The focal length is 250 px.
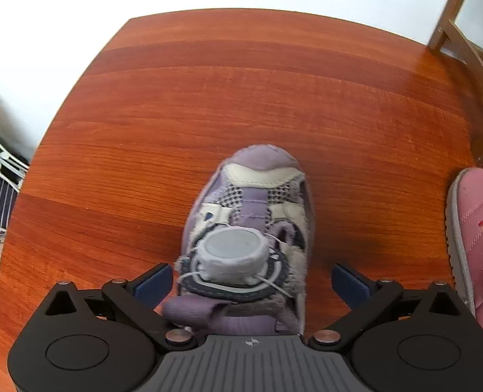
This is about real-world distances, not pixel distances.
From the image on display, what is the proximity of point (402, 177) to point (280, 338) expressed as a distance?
20.5cm

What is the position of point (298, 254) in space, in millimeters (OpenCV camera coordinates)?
(30, 31, 131)

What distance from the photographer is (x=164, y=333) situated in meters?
0.063

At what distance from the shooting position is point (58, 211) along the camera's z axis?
212 mm

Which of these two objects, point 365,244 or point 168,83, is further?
point 168,83

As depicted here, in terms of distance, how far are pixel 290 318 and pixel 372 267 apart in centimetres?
10.7

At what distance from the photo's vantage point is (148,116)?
0.804ft

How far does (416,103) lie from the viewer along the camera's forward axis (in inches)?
9.25

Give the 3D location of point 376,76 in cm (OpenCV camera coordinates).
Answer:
(16.2, -14.9, 25.3)

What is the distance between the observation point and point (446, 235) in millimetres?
174

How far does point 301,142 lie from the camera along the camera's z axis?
0.220m

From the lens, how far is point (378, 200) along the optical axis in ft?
0.636

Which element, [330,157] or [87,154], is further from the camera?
[87,154]

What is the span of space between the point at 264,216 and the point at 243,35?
279 mm

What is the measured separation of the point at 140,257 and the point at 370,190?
7.87 inches

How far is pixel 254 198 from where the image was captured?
140 millimetres

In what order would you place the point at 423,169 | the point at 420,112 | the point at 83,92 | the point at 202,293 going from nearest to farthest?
the point at 202,293 < the point at 423,169 < the point at 420,112 < the point at 83,92
